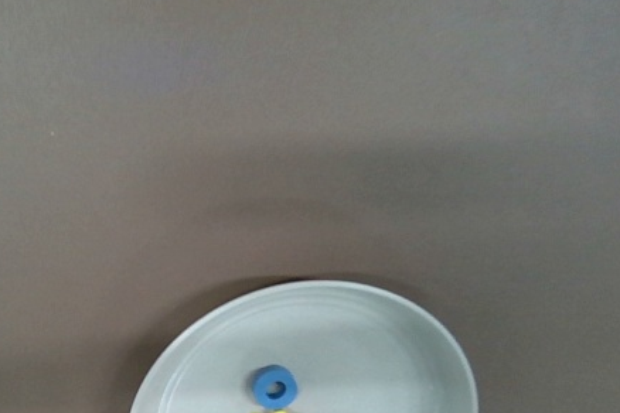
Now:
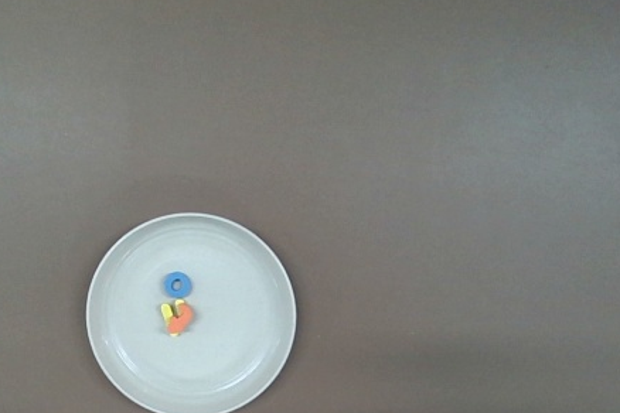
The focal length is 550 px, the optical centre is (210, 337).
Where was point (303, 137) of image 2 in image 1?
[512, 118]
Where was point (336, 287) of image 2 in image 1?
[529, 367]
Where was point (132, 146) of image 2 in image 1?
[188, 148]
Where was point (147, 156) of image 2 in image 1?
[219, 166]
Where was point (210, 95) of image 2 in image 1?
[343, 39]
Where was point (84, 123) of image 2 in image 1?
[90, 107]
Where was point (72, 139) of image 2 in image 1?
[69, 139]
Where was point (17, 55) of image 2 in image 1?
out of view
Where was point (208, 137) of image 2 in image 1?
[336, 125]
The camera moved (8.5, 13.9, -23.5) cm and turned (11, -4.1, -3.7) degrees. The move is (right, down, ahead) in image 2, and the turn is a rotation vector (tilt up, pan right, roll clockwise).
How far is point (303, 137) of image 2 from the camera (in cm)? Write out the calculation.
Same point in image 1: (512, 118)
Lens distortion: small
Without the rotation = (512, 118) rotated by (-11, 4.1, 3.7) degrees = (558, 247)
Disparity in x = 558 − 303 = 255 px
Pixels from centre = 558 − 210 = 348 px
Depth = (focal length × move right − pixels from centre × move ahead) / disparity = (550 × 8.5 − 348 × (-23.5)) / 255 = (4675 − (-8178)) / 255 = 12853 / 255 = 50.4 cm
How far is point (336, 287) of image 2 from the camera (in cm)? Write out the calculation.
Same point in image 1: (529, 367)
Lens distortion: small
Without the rotation = (529, 367) rotated by (-11, 4.1, 3.7) degrees = (590, 503)
Disparity in x = 590 − 336 = 254 px
Pixels from centre = 590 − 210 = 380 px
Depth = (focal length × move right − pixels from centre × move ahead) / disparity = (550 × 8.5 − 380 × (-23.5)) / 254 = (4675 − (-8930)) / 254 = 13605 / 254 = 53.6 cm
